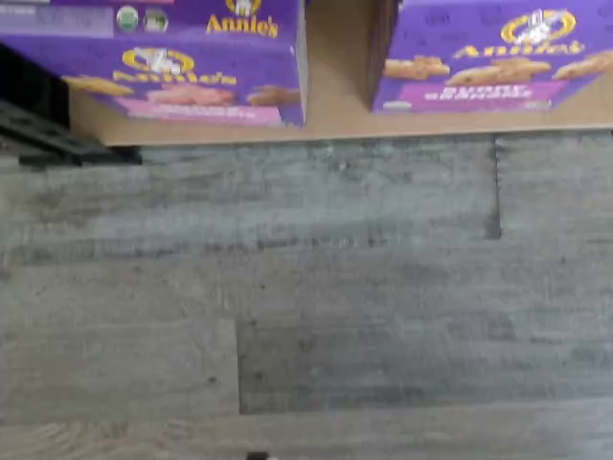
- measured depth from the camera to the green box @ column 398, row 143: not in frame
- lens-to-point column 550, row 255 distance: 0.51 m
